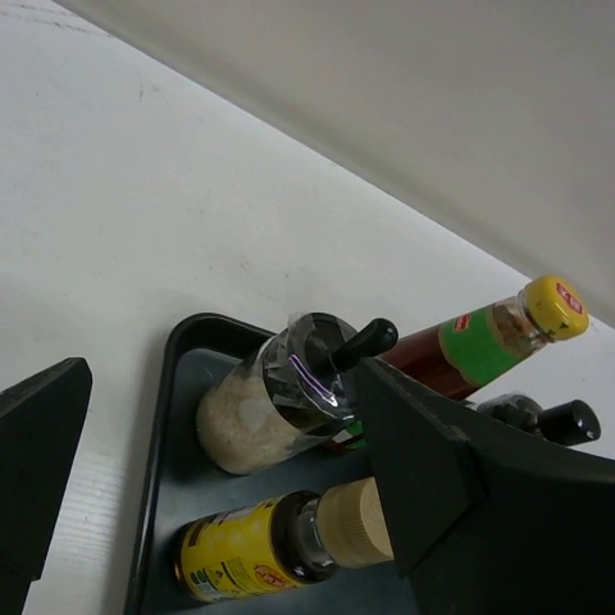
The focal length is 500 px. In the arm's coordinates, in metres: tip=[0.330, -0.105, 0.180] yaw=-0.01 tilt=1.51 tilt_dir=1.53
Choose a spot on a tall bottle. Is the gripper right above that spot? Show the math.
Tall bottle: pixel (458, 355)
Spot straight below the gripper: (72, 501)
Gap right in the image ≈ 0.159 m
Gap up in the image ≈ 0.067 m
Image right, in the arm's axes = (cos(yaw), sin(yaw)) = (cos(-0.01), sin(-0.01)) = (1.000, -0.010)
Image up, in the arm's axes = (-sin(yaw), cos(yaw)) = (0.010, 1.000)
Move = gap right × image right + gap up × image up = 0.159 × (1.000, -0.010) + 0.067 × (0.010, 1.000) = (0.160, 0.065) m
Goal = tip + move = (0.330, -0.105) + (0.160, 0.065) = (0.490, -0.040) m
Length of the move = √(0.160² + 0.065²) = 0.173 m
Lined up (within 0.02 m)? 0.173 ≥ 0.02, so no
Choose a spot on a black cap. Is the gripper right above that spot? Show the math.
Black cap: pixel (569, 423)
Spot straight below the gripper: (72, 501)
Gap right in the image ≈ 0.239 m
Gap up in the image ≈ 0.041 m
Image right, in the arm's axes = (cos(yaw), sin(yaw)) = (cos(-0.01), sin(-0.01)) = (1.000, -0.010)
Image up, in the arm's axes = (-sin(yaw), cos(yaw)) = (0.010, 1.000)
Move = gap right × image right + gap up × image up = 0.239 × (1.000, -0.010) + 0.041 × (0.010, 1.000) = (0.239, 0.039) m
Goal = tip + move = (0.330, -0.105) + (0.239, 0.039) = (0.569, -0.066) m
Length of the move = √(0.239² + 0.039²) = 0.242 m
Lined up (within 0.02 m)? 0.242 ≥ 0.02, so no
